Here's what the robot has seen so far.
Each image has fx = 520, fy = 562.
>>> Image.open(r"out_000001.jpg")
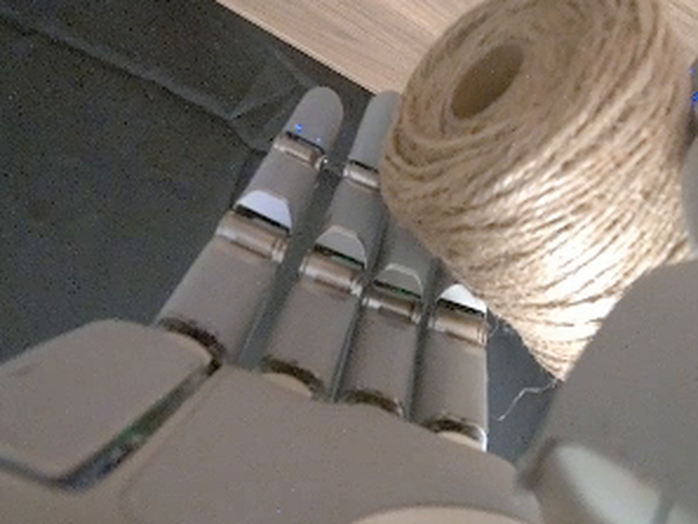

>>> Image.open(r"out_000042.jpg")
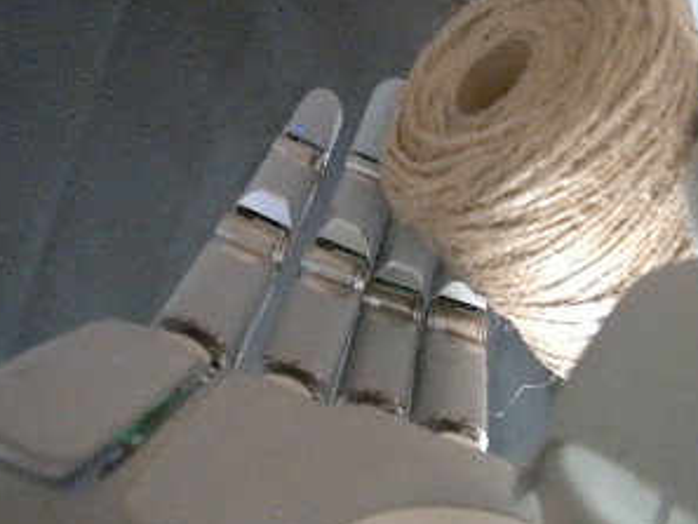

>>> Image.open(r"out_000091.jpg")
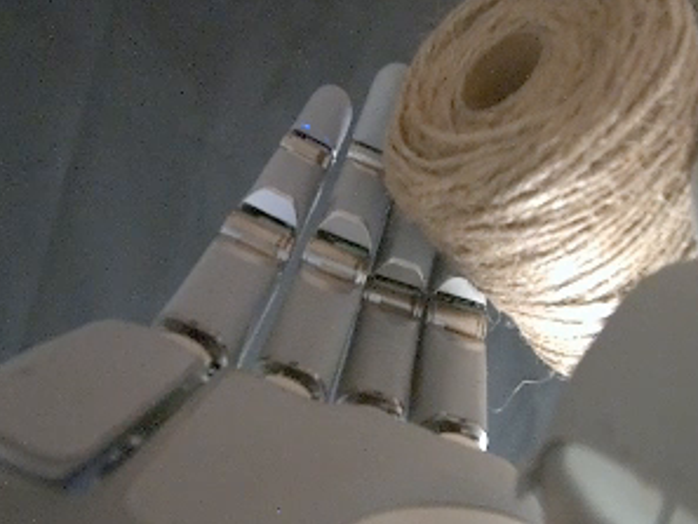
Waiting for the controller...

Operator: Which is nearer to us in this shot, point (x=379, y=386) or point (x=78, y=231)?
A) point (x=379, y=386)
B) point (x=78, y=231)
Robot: A) point (x=379, y=386)
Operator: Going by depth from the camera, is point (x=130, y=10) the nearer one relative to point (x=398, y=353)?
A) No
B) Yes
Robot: A) No
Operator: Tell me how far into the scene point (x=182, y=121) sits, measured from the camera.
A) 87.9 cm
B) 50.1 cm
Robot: B) 50.1 cm
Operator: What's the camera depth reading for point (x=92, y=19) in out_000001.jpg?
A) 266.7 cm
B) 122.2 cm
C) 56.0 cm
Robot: C) 56.0 cm
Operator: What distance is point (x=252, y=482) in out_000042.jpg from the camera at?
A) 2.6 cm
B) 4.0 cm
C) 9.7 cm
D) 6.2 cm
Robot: D) 6.2 cm
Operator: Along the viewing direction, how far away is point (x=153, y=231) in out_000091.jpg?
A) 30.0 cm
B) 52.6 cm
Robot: B) 52.6 cm
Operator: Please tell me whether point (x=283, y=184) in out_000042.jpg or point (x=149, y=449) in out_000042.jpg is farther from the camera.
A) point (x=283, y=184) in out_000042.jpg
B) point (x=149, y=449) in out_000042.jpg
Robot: A) point (x=283, y=184) in out_000042.jpg
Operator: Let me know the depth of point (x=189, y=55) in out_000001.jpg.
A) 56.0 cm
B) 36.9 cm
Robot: A) 56.0 cm
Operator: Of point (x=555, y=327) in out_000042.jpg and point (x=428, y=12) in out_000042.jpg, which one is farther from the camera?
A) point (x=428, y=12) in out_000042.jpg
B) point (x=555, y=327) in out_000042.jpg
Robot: A) point (x=428, y=12) in out_000042.jpg
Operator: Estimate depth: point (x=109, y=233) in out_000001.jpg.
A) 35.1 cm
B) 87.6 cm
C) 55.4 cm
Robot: C) 55.4 cm
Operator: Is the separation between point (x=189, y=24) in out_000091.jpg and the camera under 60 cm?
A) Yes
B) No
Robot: A) Yes
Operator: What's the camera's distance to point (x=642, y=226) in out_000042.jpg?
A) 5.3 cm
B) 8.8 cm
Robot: B) 8.8 cm
